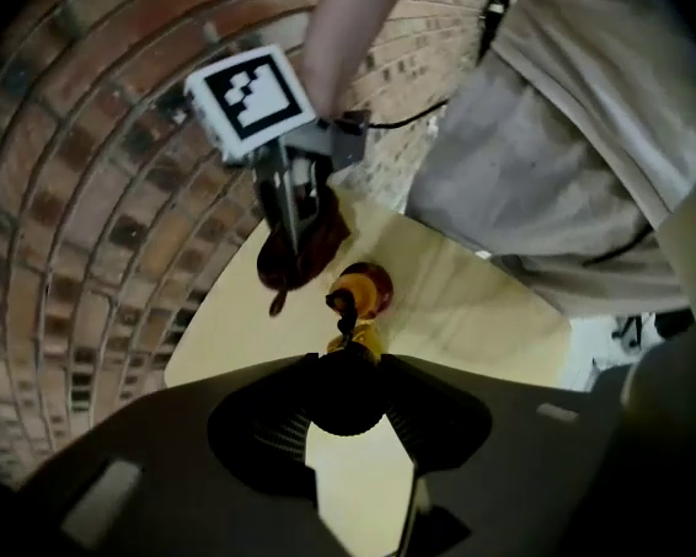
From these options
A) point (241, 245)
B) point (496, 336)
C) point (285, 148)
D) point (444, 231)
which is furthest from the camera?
point (241, 245)

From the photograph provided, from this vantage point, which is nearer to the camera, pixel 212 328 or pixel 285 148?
pixel 285 148

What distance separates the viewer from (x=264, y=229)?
0.352 meters

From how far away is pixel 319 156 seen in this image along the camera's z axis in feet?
0.517

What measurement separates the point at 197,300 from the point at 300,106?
40.2 centimetres

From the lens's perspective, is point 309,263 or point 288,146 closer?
point 288,146

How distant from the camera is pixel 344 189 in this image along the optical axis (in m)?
0.339

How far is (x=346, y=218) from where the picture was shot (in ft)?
1.056

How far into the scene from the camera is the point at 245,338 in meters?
0.297

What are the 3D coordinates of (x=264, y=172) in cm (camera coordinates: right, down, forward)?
(-7.5, -9.5, 14.4)

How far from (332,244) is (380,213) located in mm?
151

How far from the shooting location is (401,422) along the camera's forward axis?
0.082 metres

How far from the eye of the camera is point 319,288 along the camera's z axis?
0.297 metres

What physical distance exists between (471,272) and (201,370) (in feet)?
1.722

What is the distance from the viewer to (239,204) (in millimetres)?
295

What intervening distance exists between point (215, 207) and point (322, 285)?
0.748ft

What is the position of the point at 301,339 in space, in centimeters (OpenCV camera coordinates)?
(-7.2, 9.7, 28.0)

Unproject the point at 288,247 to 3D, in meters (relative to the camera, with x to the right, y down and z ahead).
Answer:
(-0.060, -0.031, 0.180)

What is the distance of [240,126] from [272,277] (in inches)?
4.96

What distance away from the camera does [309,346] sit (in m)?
0.275

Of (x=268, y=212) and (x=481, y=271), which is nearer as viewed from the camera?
(x=268, y=212)

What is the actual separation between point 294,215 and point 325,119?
0.276 ft

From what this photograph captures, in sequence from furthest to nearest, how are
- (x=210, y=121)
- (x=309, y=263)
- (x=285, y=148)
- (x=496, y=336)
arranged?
(x=496, y=336)
(x=309, y=263)
(x=285, y=148)
(x=210, y=121)
